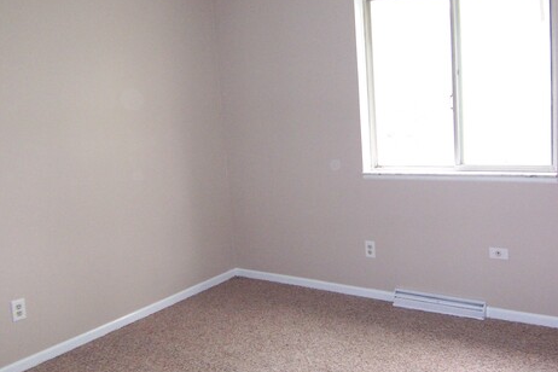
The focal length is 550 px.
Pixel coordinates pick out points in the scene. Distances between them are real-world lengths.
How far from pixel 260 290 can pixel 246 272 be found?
1.25ft

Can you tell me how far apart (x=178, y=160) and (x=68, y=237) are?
1008mm

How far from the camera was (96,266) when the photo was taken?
3578 millimetres

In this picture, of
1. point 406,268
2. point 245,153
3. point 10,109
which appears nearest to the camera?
point 10,109

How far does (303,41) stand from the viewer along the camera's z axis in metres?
3.91

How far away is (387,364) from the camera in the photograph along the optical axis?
2.87 m

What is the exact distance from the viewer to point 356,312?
3.63 meters

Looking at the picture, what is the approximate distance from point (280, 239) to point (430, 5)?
202 cm

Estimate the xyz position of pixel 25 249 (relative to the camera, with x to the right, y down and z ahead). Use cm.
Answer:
(-142, 36, 321)

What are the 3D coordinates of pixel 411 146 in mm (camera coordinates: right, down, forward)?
(912, -270, 3743)

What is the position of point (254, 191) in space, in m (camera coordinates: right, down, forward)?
(-0.19, 0.04, 4.40)

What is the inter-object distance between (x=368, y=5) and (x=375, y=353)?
227cm

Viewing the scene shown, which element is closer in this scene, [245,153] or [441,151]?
[441,151]

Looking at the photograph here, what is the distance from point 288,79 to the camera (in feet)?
13.3

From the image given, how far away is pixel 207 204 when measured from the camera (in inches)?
172

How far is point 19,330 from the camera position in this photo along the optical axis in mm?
3197

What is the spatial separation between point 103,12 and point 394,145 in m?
2.11

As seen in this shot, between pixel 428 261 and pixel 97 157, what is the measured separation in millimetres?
2240

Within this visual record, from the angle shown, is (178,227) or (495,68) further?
(178,227)

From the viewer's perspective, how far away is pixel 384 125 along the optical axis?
3.86 metres

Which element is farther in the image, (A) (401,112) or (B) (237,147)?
(B) (237,147)

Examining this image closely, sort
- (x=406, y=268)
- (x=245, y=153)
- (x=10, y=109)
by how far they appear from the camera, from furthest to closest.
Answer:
1. (x=245, y=153)
2. (x=406, y=268)
3. (x=10, y=109)

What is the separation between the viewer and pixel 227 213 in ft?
14.9
